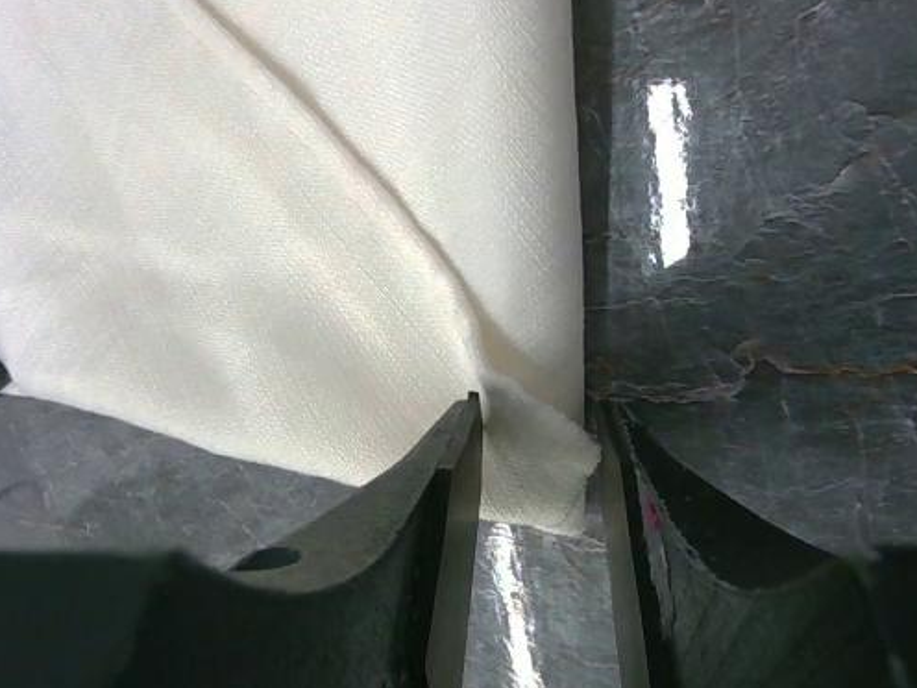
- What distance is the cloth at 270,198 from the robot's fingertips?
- Approximately 8.2cm
